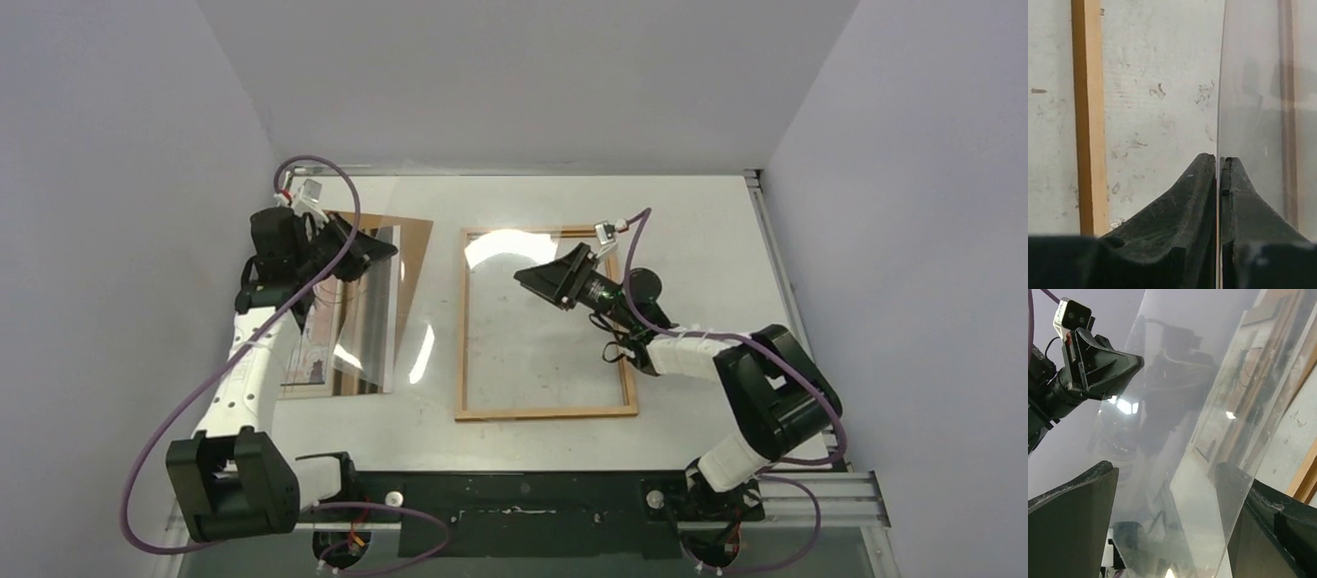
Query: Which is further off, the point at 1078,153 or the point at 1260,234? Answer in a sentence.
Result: Measured from the camera, the farther of the point at 1078,153 and the point at 1260,234 is the point at 1078,153.
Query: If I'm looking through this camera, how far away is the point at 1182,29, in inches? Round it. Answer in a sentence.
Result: From the lens, the point at 1182,29 is about 18 in away.
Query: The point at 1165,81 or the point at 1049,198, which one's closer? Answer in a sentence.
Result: Between the point at 1049,198 and the point at 1165,81, the one that comes first in depth is the point at 1049,198.
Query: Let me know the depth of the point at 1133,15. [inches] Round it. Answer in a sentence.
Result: The camera sees the point at 1133,15 at a depth of 16 in.
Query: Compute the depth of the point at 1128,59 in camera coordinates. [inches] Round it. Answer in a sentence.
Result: The z-distance from the camera to the point at 1128,59 is 16 in.
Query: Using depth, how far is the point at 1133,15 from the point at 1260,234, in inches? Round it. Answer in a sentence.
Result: A straight line from the point at 1133,15 to the point at 1260,234 would be 14 in long.
